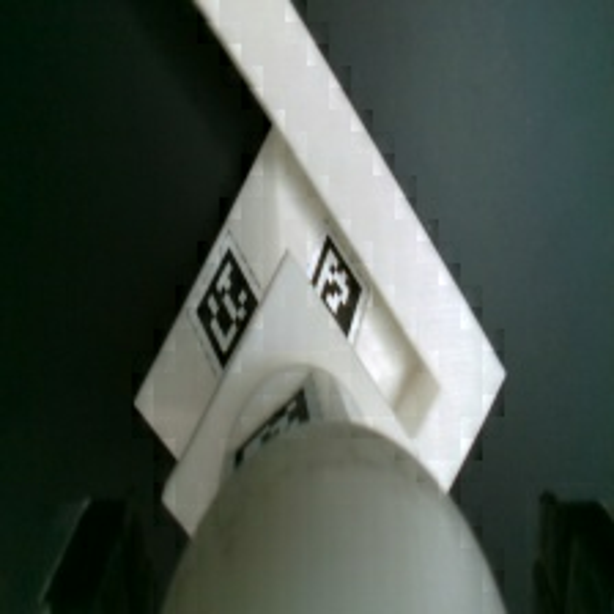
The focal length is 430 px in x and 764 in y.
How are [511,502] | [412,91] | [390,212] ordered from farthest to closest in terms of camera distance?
[511,502], [412,91], [390,212]

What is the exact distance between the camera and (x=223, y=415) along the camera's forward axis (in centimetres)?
12.7

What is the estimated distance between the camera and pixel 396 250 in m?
0.163

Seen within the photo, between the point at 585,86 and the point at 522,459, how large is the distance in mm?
103

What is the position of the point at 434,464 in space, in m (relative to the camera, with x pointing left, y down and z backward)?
(-0.050, 0.037, -0.177)

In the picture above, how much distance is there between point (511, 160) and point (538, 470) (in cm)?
8.9

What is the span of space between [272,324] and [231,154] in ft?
0.229

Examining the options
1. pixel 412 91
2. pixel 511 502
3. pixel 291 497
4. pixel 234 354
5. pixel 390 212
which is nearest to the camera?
pixel 291 497

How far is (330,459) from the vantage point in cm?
6.3

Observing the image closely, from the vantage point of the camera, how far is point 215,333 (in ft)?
0.555

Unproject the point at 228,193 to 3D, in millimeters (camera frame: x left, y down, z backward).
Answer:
(35, -26, -182)

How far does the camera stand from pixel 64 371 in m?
0.181

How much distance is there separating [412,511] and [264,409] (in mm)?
62

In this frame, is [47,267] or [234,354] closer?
[234,354]

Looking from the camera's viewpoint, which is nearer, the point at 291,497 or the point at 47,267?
the point at 291,497

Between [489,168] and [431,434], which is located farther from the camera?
[489,168]

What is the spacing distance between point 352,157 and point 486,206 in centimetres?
7.8

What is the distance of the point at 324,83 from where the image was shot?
0.497 ft

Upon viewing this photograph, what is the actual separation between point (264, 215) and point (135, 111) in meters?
0.057

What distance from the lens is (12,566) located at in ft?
0.613

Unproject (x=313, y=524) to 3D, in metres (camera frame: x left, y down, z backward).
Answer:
(0.000, 0.017, -0.058)

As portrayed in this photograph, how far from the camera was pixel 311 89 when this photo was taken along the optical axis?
0.496 feet

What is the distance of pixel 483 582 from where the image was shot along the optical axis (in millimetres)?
63
